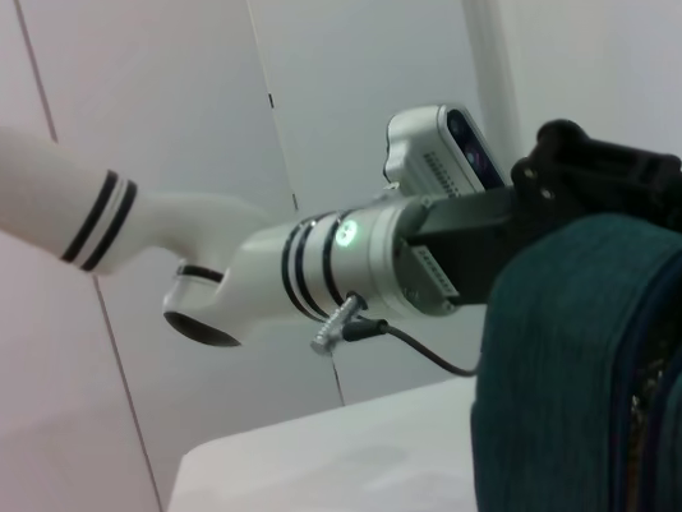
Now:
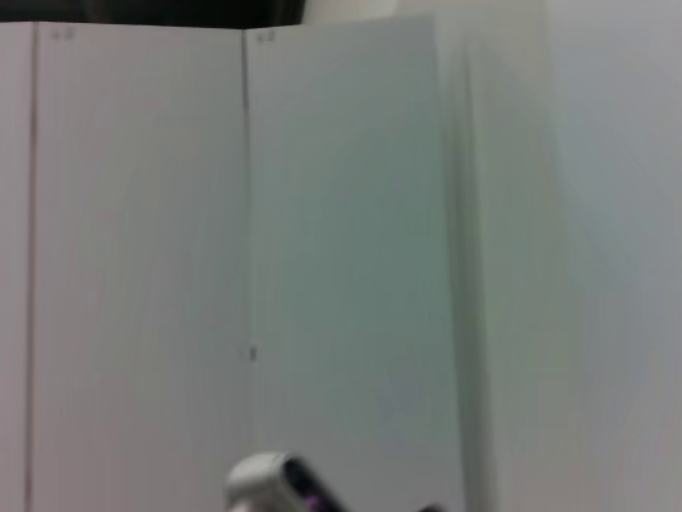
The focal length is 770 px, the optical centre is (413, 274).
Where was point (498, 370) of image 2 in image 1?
[519, 65]
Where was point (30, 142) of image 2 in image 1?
out of view
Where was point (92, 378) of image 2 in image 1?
[118, 135]
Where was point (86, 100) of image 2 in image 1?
out of view
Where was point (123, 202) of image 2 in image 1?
out of view
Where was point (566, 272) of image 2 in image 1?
out of view
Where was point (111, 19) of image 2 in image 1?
out of view
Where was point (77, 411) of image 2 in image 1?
[112, 169]
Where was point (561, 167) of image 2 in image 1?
out of view
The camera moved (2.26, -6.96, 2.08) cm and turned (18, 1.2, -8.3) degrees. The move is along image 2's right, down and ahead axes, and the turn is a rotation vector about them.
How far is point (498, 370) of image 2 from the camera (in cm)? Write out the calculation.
Match in image 1: (519, 65)
Lens distortion: small
With the camera's turn undone = (519, 65) rotated by (-18, -1.2, 8.3) degrees = (510, 327)
Disparity in y = 327 - 370 = -43 px
Pixels from centre = 327 - 274 = 53 px
Depth = (focal length * move down - pixels from centre * move ahead) / disparity = (770 * (-6.96) - 53 * 2.08) / (-43) = (-5359.2 - 110.24) / (-43) = -5469.44 / (-43) = 127.2 cm
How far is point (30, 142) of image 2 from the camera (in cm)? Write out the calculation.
Match in image 1: out of view, so can't triangulate
Depth ≈ 142.3 cm
